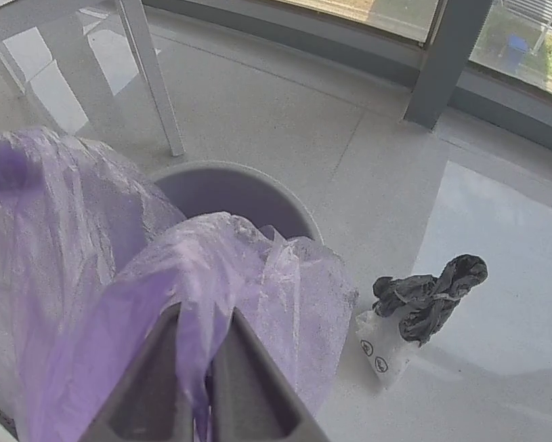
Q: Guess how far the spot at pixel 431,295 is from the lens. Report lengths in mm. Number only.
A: 403
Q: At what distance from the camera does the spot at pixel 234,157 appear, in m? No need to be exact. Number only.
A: 0.65
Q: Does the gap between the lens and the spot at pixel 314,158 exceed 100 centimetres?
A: no
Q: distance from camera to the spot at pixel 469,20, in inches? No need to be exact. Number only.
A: 18
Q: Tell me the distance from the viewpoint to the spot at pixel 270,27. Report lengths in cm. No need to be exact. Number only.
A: 74
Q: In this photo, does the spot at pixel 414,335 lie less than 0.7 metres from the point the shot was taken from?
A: yes
